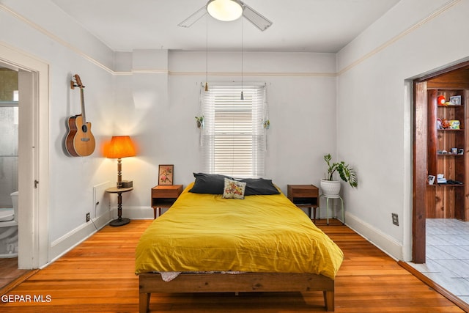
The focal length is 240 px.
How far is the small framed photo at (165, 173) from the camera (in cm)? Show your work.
Edges: (165, 164), (165, 185)
Actual size ≈ 35.9 cm
Size in pixels = 185 − 164 = 21 px
Distance = focal length × actual size / size in pixels = 240 × 35.9 / 21 = 410.3 cm
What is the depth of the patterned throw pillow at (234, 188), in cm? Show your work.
Edges: (223, 188), (244, 191)
Actual size ≈ 29.9 cm
Size in pixels = √((244 − 223)² + (191 − 188)²) = 21 px
Distance = focal length × actual size / size in pixels = 240 × 29.9 / 21 = 341.7 cm
